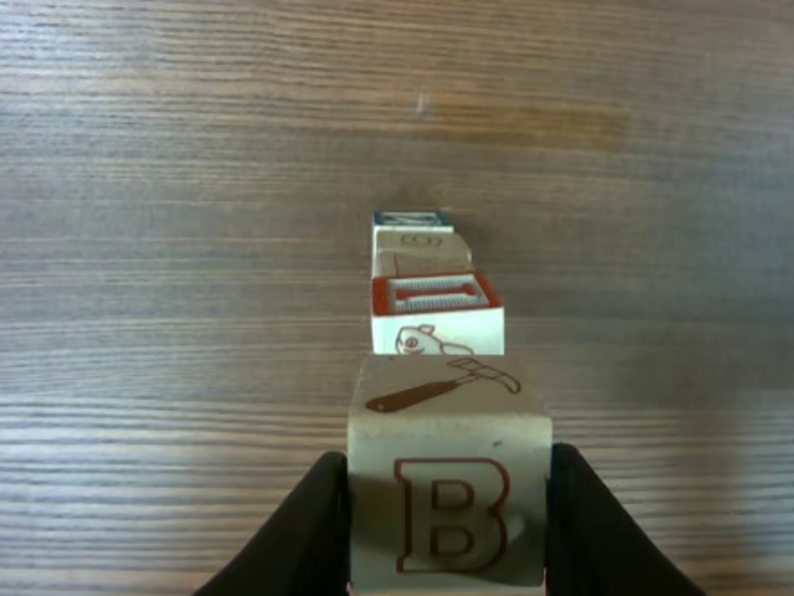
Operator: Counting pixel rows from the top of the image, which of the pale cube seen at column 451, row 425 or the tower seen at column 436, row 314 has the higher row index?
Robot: the pale cube
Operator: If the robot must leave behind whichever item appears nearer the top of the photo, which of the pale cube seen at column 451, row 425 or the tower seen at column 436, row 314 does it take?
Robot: the pale cube
